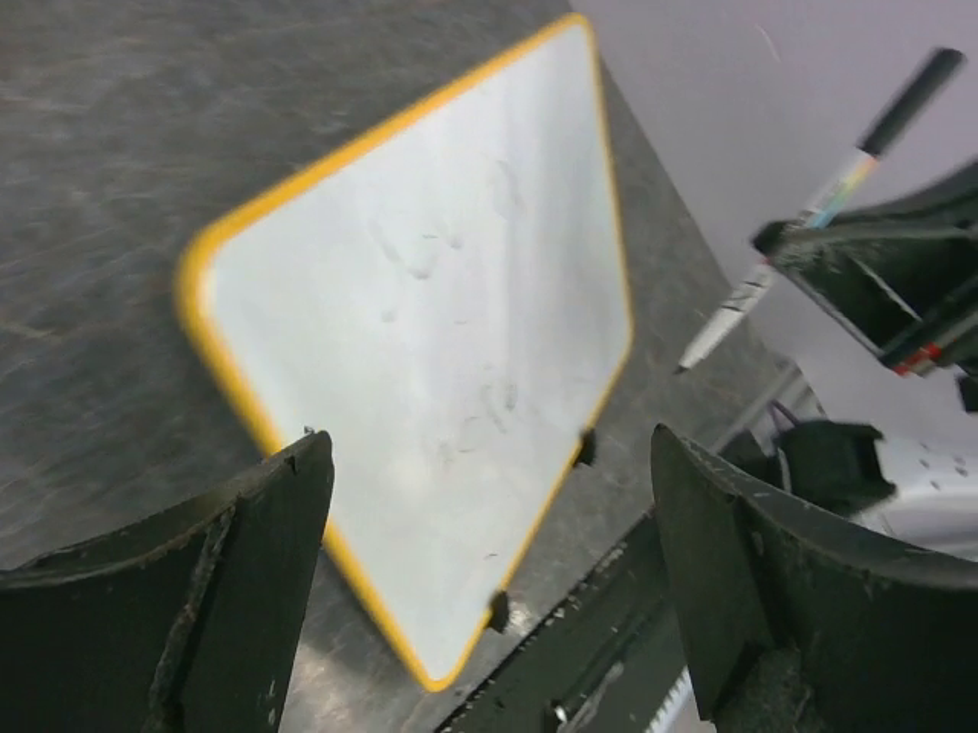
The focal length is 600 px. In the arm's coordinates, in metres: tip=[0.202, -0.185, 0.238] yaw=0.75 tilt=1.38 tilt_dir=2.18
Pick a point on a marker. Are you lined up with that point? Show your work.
Marker: pixel (945, 61)
Going straight down, the gripper lands at: (245, 565)
Error right in the image ≈ 0.156 m
Error up in the image ≈ 0.164 m
Image right, in the arm's axes = (cos(yaw), sin(yaw)) = (cos(0.75), sin(0.75)) = (0.732, 0.682)
Image up, in the arm's axes = (-sin(yaw), cos(yaw)) = (-0.682, 0.732)
Move = error right · image right + error up · image up = 0.156 · (0.732, 0.682) + 0.164 · (-0.682, 0.732) = (0.002, 0.226) m
Target = tip + move = (0.202, -0.185) + (0.002, 0.226) = (0.204, 0.041) m
Distance to move = √(0.002² + 0.226²) = 0.226 m
Lined up (within 0.02 m)? 0.226 ≥ 0.02, so no
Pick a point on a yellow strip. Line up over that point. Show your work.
Yellow strip: pixel (191, 274)
Going straight down, the gripper lands at: (245, 565)
Error right in the image ≈ -0.071 m
Error up in the image ≈ 0.056 m
Image right, in the arm's axes = (cos(yaw), sin(yaw)) = (cos(0.75), sin(0.75)) = (0.732, 0.682)
Image up, in the arm's axes = (-sin(yaw), cos(yaw)) = (-0.682, 0.732)
Move = error right · image right + error up · image up = -0.071 · (0.732, 0.682) + 0.056 · (-0.682, 0.732) = (-0.090, -0.007) m
Target = tip + move = (0.202, -0.185) + (-0.090, -0.007) = (0.112, -0.192) m
Distance to move = √((-0.090)² + (-0.007)²) = 0.090 m
Lined up already (within 0.02 m)? 0.090 ≥ 0.02, so no
